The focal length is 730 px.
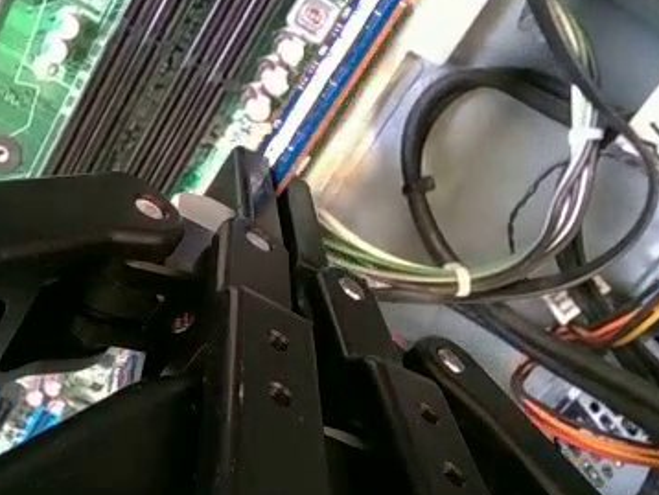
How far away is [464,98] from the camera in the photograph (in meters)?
0.233

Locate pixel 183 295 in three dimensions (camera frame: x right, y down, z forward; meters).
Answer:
(-0.023, 0.007, 0.111)

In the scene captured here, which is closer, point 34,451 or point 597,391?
point 34,451

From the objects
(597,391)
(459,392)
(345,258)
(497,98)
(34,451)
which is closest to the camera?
(34,451)

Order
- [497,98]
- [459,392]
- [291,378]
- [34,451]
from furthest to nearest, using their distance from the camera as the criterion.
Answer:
[497,98], [459,392], [291,378], [34,451]

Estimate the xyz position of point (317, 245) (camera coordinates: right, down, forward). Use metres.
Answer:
(-0.003, 0.000, 0.144)

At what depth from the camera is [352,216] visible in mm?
240

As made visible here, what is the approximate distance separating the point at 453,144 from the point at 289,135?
8.6cm

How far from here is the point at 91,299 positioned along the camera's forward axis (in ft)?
0.332

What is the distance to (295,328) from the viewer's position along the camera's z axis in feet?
0.320

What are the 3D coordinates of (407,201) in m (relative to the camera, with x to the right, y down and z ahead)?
(0.023, -0.014, 0.229)

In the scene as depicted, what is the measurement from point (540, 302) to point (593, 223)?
3.6cm

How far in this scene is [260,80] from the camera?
0.651 ft

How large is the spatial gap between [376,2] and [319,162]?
0.229 ft

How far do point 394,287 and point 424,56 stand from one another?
0.244 ft

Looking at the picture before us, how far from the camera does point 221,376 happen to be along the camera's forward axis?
8.1 cm

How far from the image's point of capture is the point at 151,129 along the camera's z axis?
0.201 metres

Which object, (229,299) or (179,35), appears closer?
(229,299)

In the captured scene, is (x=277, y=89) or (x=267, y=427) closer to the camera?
(x=267, y=427)

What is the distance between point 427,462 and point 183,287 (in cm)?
4.6

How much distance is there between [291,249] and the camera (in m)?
0.137

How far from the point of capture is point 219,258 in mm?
112

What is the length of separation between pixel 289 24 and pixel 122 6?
0.148 feet
